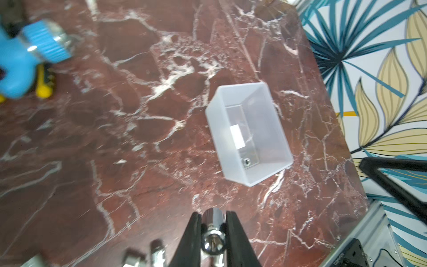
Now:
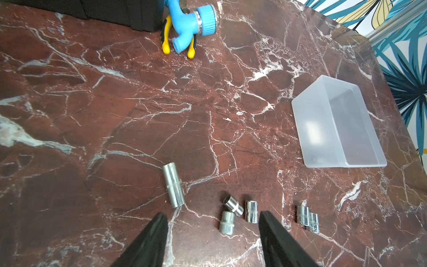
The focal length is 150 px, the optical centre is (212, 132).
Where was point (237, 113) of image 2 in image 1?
[134, 148]
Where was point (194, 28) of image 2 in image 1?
[27, 58]
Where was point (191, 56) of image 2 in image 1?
[46, 95]
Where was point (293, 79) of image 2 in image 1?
[208, 80]
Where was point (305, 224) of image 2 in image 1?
hidden
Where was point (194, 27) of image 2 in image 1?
[26, 57]
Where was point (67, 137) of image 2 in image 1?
out of view
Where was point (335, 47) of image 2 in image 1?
[258, 25]
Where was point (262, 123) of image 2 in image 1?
[170, 148]
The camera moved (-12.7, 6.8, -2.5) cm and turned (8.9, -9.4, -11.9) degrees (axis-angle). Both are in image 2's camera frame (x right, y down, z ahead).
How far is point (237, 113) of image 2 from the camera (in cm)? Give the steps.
Match in image 1: (134, 148)
Lens distortion: small
Corrected for the turn = (134, 148) rotated by (-8.9, 9.4, 11.9) degrees = (158, 157)
Parallax in x = 158 - 237 = -79 px
Pixels from centre = 158 - 212 = -54 px
Depth = (focal length * move right - pixels from centre * move ahead) / parallax = (150 * (-12.7) - (-54) * (-2.5)) / (-79) = (-1905 - 135) / (-79) = -2040 / (-79) = 25.8 cm
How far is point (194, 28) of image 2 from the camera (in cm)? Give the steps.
Match in image 1: (27, 58)
Lens distortion: small, but non-square pixels can throw off triangulation
Depth by eye ≈ 23.3 cm
